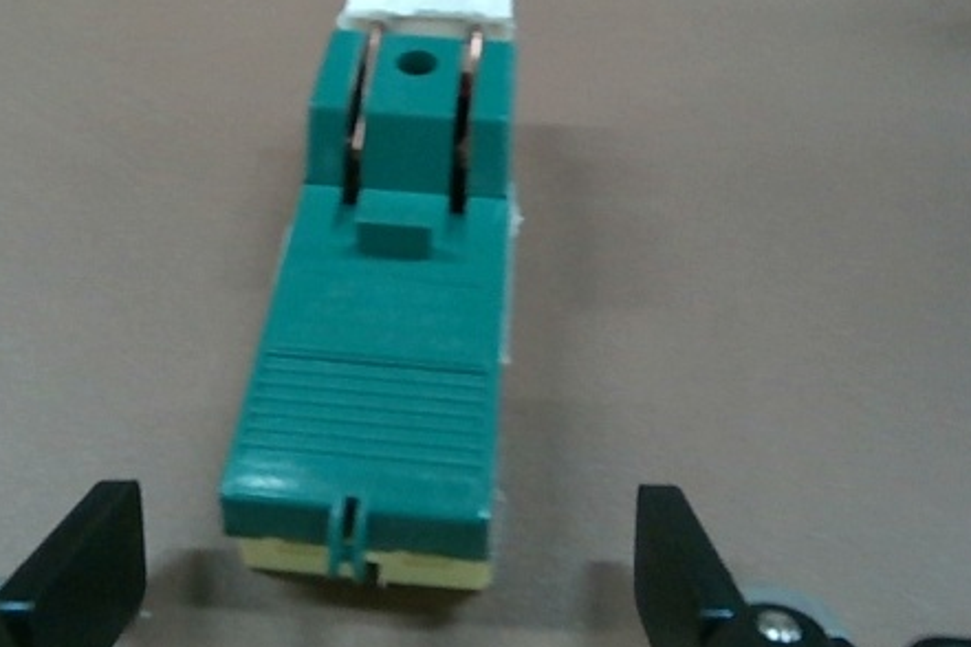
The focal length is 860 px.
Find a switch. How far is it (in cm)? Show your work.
Pixel: (393, 335)
Endpoints: (282, 254), (512, 273)
Size in pixels = √((512 − 282)² + (273 − 254)²) = 231 px
Real size ≈ 4.4 cm
Depth = focal length × real size / size in pixels = 860 × 4.4 / 231 = 16.4 cm
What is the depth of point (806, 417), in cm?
17.5
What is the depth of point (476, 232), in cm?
16.7
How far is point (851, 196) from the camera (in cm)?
21.9
